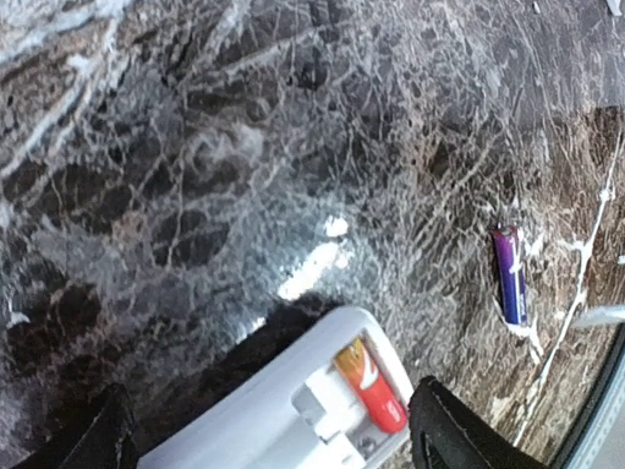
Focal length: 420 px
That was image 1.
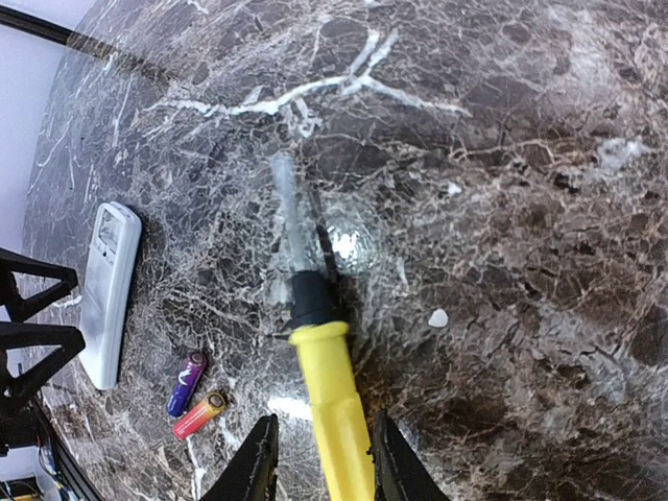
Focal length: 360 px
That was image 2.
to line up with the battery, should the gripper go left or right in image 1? right
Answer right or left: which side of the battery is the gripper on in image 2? right
